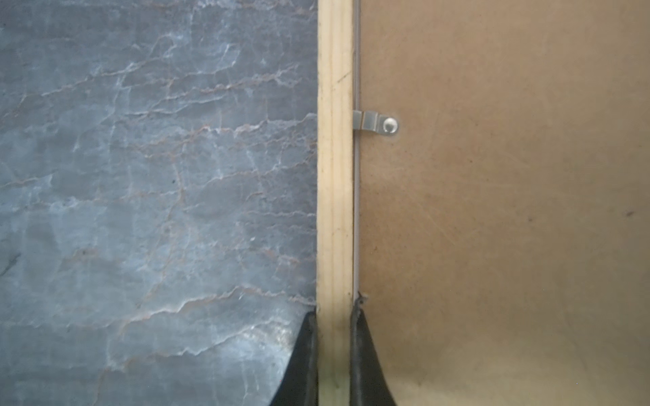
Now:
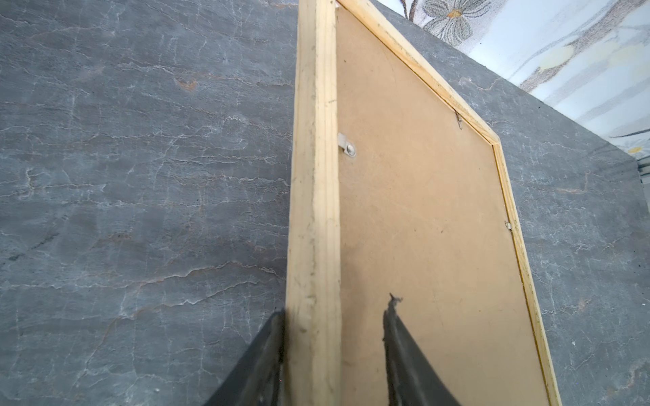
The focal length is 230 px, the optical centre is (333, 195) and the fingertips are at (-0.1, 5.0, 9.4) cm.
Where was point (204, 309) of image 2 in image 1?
[212, 363]
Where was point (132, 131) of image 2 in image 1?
[63, 77]
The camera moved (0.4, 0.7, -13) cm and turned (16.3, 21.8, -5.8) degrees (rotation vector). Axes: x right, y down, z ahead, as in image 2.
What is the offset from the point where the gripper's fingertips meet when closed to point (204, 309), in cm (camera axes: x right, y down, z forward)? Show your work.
In image 1: (212, 363)
Lens distortion: small
With the camera's turn undone = (212, 363) rotated by (-16.3, -21.8, 5.8) degrees = (-88, 604)
Parallax in y = 604 − 309 = 295 px
Pixels from centre = 604 − 195 = 409 px
Depth = (focal length × move down − pixels from centre × move ahead) ÷ parallax = (230 × 0.7 − 409 × (-13)) ÷ 295 = (161 − (-5317)) ÷ 295 = 5478 ÷ 295 = 18.6 cm
Right of the camera ≈ -10.5 cm
Down from the camera ≈ 8.7 cm
Offset = (right, down, depth) − fingertips = (-10.5, 8.7, 18.6) − (-0.1, 5.0, 9.4) = (-10.4, 3.7, 9.2) cm
Would closing now pinch that exact spot? no
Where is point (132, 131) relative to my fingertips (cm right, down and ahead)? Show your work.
In image 1: (63, 77)
Lens distortion: small
With the camera's turn undone = (63, 77) rotated by (-16.3, -21.8, 5.8) degrees = (-196, 44)
Parallax in x = -196 − 132 = -328 px
Pixels from centre = -196 − 333 = -529 px
Depth = (focal length × move right − pixels from centre × move ahead) ÷ parallax = (230 × 0.4 − (-529) × (-13)) ÷ (-328) = (92 − 6877) ÷ (-328) = -6785 ÷ (-328) = 20.7 cm
Right of the camera ≈ -18.3 cm
Down from the camera ≈ -5.4 cm
Offset = (right, down, depth) − fingertips = (-18.3, -5.4, 20.7) − (-0.1, 5.0, 9.4) = (-18.2, -10.4, 11.3) cm
Would closing now pinch that exact spot? no
